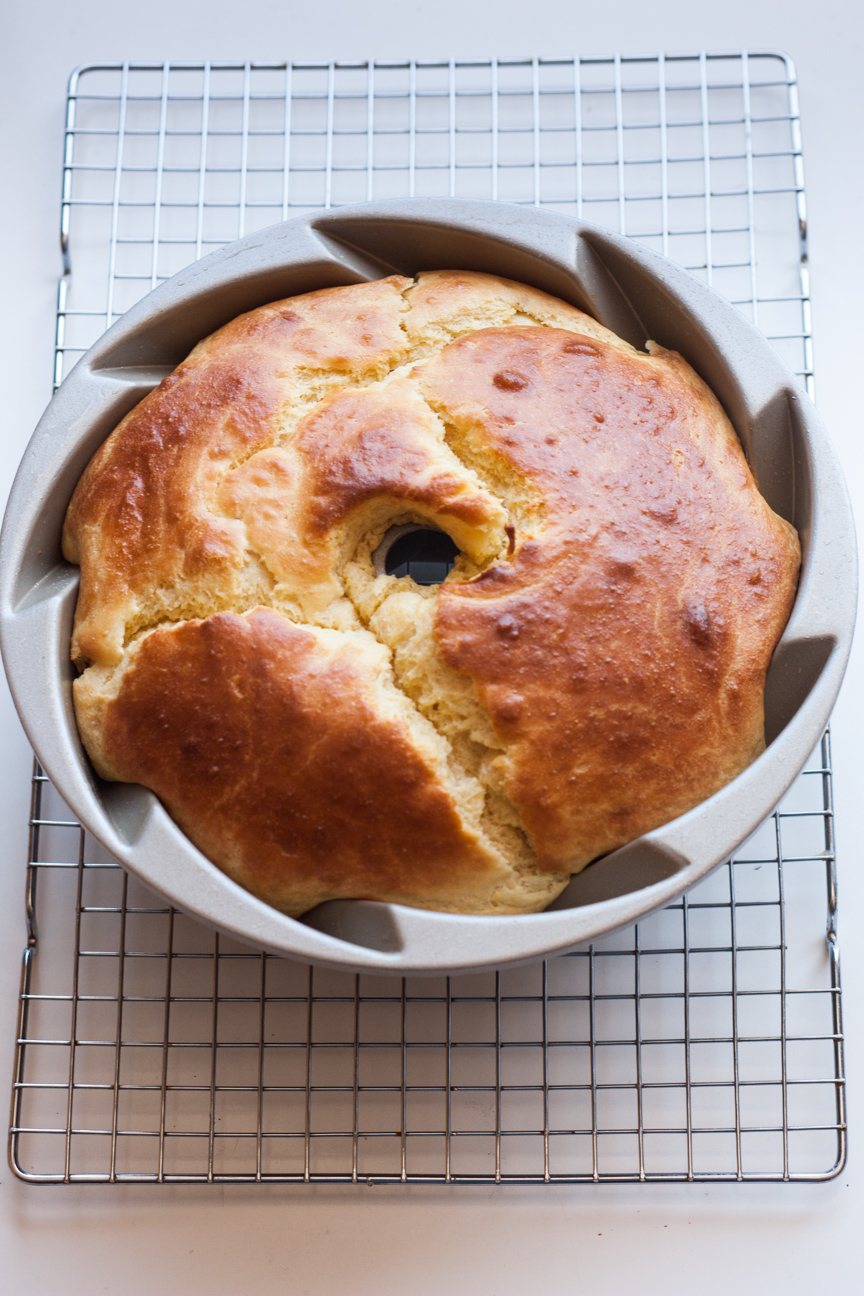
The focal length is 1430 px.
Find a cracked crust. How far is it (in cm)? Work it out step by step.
Pixel: (395, 666)
Endpoints: (79, 614), (794, 578)
Size in pixels = √((794 − 79)² + (614 − 578)²) = 716 px
Physical size ≈ 20.8 cm
Distance = focal length × physical size ÷ size in pixels = 1430 × 20.8 ÷ 716 = 41.5 cm
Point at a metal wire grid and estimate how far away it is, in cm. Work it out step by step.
Pixel: (500, 1041)
Endpoints: (430, 1181), (446, 69)
Size in pixels = √((446 − 430)² + (1181 − 69)²) = 1112 px
Physical size ≈ 37.7 cm
Distance = focal length × physical size ÷ size in pixels = 1430 × 37.7 ÷ 1112 = 48.5 cm
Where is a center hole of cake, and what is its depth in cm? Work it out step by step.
Pixel: (417, 554)
Endpoints: (378, 550), (456, 557)
Size in pixels = √((456 − 378)² + (557 − 550)²) = 78 px
Physical size ≈ 2.5 cm
Distance = focal length × physical size ÷ size in pixels = 1430 × 2.5 ÷ 78 = 45.8 cm
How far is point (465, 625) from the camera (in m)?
0.403
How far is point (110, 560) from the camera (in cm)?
43.1
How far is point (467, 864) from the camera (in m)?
0.410
